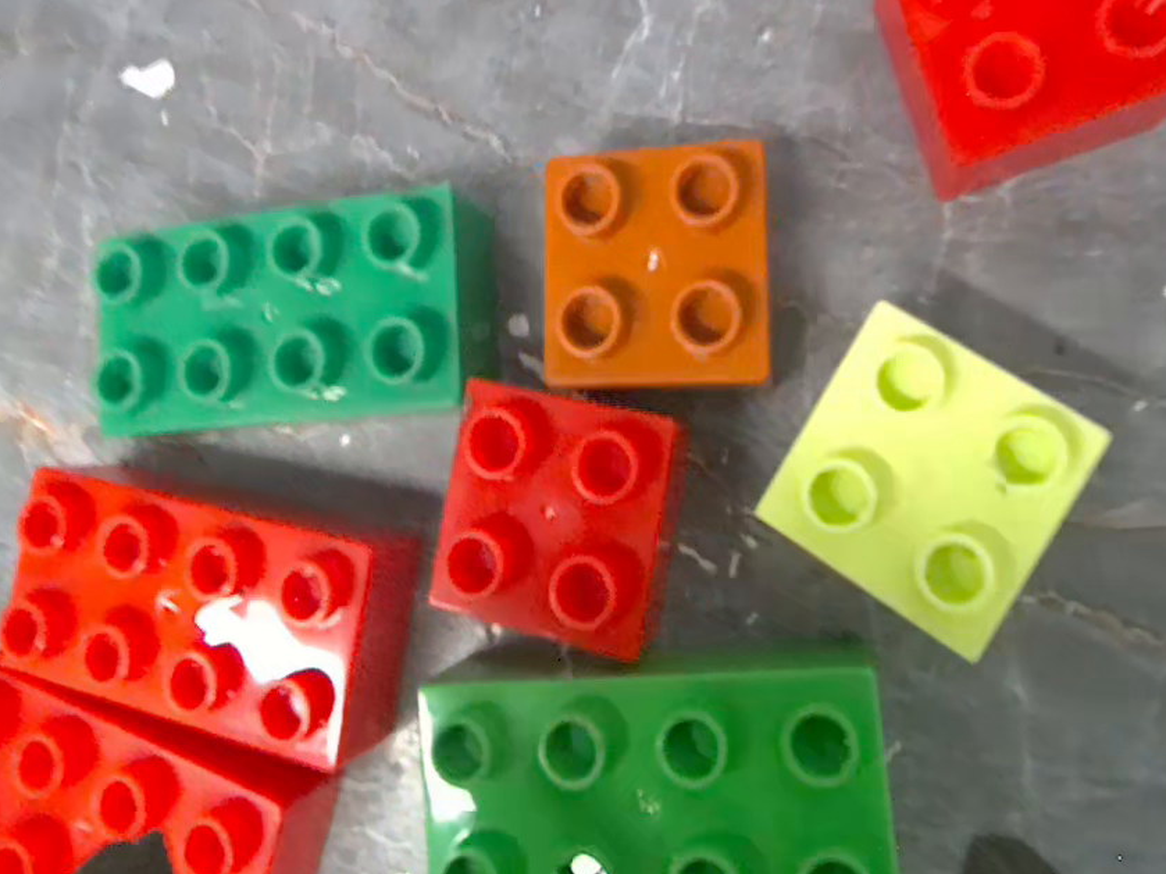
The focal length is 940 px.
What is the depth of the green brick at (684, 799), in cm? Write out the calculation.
True size: about 6.2 cm
Opposite edges: (430, 808), (888, 792)
Apparent size = sqrt((888 - 430)^2 + (808 - 792)^2) = 458 px
Depth = focal length * true size / apparent size = 940 * 6.2 / 458 = 12.7 cm
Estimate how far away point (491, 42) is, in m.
0.162
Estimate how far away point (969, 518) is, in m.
0.118
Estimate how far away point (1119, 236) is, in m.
0.133
